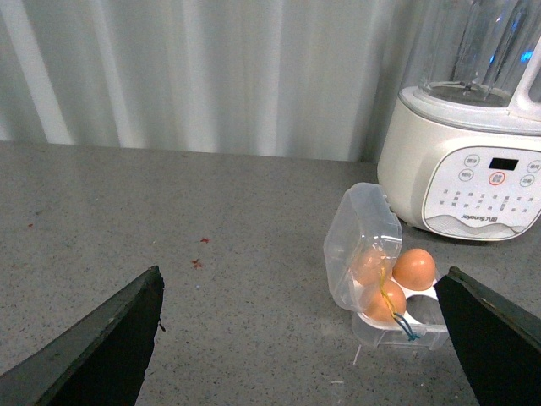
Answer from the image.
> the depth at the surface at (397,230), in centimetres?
27.4 centimetres
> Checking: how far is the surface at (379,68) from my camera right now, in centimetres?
62.0 centimetres
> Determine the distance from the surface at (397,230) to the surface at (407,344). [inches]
5.1 inches
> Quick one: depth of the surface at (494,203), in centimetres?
42.8 centimetres
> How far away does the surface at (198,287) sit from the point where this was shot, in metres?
0.387 metres
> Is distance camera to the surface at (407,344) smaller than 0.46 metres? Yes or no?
yes
